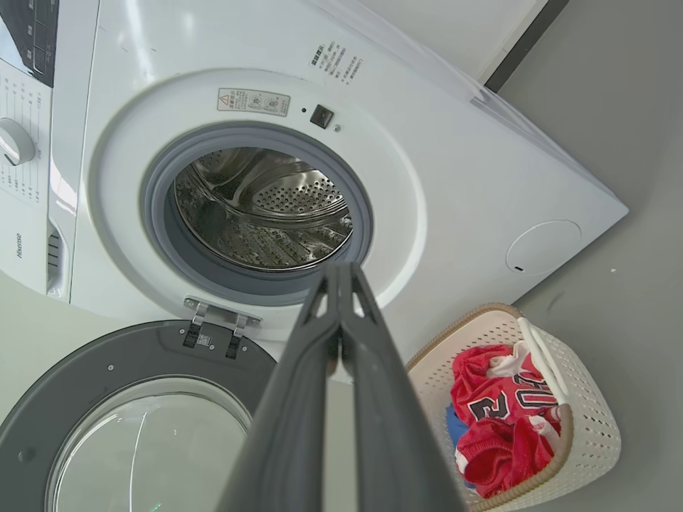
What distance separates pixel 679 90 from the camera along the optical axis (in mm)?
528

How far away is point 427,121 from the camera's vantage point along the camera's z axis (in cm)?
40.7

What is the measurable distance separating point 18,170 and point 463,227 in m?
0.620

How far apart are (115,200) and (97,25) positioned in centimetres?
23.3

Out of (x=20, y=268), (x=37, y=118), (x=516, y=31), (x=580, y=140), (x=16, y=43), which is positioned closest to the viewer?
(x=16, y=43)

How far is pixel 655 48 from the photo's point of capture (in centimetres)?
58.5

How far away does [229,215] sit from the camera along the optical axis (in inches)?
36.21

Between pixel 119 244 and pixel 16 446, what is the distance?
0.310 meters

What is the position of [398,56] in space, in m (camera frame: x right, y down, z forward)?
(0.059, -0.208, 0.363)

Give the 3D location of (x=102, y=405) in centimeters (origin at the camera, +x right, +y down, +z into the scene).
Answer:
(-35.8, 22.4, 51.1)

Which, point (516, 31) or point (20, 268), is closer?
point (20, 268)

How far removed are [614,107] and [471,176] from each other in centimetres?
39.7

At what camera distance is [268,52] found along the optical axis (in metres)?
0.352

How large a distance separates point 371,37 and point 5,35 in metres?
0.389

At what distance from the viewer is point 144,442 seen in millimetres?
519

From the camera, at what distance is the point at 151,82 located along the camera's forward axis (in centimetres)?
37.0

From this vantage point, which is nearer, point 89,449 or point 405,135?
point 405,135

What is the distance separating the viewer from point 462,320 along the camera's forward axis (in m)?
0.560

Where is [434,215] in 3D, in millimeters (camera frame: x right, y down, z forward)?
(130, -57, 498)

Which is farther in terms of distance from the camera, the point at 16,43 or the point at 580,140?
the point at 580,140

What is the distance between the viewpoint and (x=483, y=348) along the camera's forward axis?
23.43 inches

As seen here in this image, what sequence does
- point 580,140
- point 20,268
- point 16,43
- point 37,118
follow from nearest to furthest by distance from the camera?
point 16,43
point 37,118
point 20,268
point 580,140

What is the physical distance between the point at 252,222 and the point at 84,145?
52.7 cm
